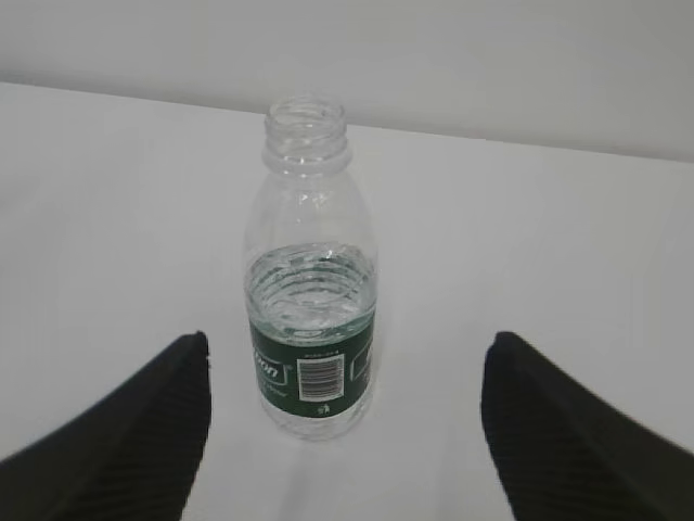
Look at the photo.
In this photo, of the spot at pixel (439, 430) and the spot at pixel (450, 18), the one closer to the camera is the spot at pixel (439, 430).
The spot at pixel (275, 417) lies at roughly 27.2 cm from the camera.
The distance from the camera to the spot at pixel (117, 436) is 7.7 cm.
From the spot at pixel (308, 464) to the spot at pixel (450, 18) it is 40.3 cm.
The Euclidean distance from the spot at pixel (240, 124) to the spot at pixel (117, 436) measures 51.8 cm.
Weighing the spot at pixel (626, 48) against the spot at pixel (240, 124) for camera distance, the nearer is the spot at pixel (626, 48).
